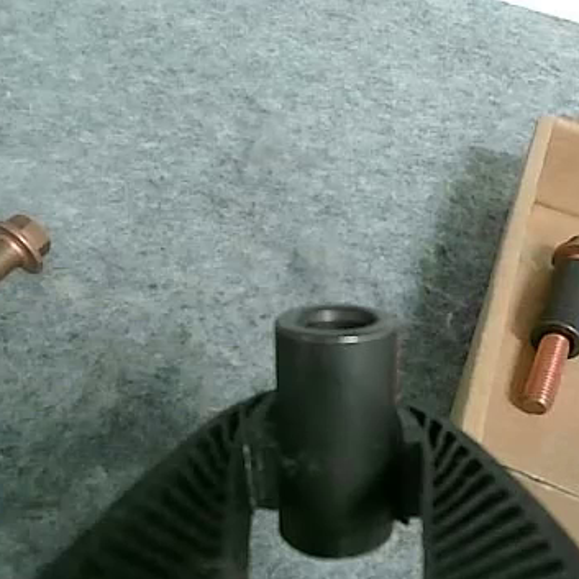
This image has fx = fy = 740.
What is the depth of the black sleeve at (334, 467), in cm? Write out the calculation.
Physical size ≈ 3.9 cm
Endpoints: (334, 304), (334, 558)
Size in pixels = 558 − 304 = 254 px
Depth = focal length × physical size ÷ size in pixels = 740 × 3.9 ÷ 254 = 11.4 cm
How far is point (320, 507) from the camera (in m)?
0.111
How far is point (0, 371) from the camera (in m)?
0.210
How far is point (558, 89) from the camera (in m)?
0.367
